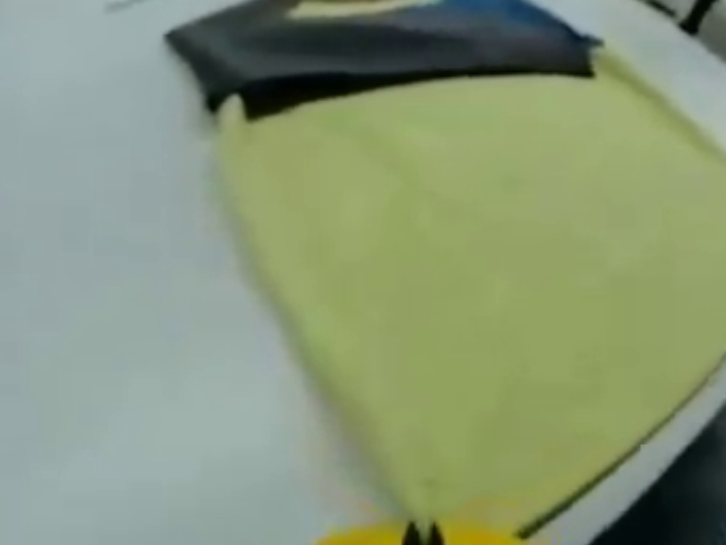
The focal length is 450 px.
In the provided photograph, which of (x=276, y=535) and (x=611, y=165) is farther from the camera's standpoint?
(x=611, y=165)

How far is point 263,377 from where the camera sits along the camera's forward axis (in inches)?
5.80

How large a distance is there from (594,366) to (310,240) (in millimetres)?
119

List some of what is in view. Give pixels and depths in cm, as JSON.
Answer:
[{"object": "yellow garment", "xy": [509, 289], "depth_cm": 16.9}]

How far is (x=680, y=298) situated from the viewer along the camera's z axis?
175mm

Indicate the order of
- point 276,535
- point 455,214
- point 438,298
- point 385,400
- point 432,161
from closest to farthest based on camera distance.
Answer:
1. point 276,535
2. point 385,400
3. point 438,298
4. point 455,214
5. point 432,161

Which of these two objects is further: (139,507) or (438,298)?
(438,298)

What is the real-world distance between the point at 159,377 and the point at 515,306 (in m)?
0.13

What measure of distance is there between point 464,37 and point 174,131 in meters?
0.21

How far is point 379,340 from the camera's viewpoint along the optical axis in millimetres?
153

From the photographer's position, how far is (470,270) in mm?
174

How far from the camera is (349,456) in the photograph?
13.3 cm

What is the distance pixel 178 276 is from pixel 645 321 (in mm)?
193

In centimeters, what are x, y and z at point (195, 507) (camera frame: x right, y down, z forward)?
(-5.4, 7.0, 12.0)

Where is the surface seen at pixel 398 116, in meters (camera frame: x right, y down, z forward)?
(0.017, -0.084, 0.235)

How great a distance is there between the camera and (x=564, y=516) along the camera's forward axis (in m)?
0.12

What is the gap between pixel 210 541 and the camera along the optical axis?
0.11 meters

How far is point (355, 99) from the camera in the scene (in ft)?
0.80
